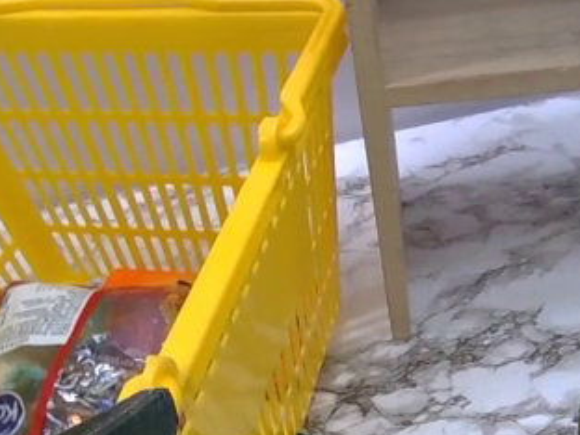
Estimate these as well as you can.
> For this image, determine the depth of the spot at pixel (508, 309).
55.0 centimeters
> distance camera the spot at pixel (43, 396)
46.8 centimeters
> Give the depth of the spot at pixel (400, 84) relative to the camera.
41.6 centimeters
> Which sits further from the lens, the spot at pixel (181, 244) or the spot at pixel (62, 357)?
the spot at pixel (181, 244)
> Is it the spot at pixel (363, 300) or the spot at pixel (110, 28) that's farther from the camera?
the spot at pixel (363, 300)
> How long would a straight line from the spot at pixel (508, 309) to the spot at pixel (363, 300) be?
11.7 centimeters
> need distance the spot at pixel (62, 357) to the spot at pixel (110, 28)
21.2 centimeters
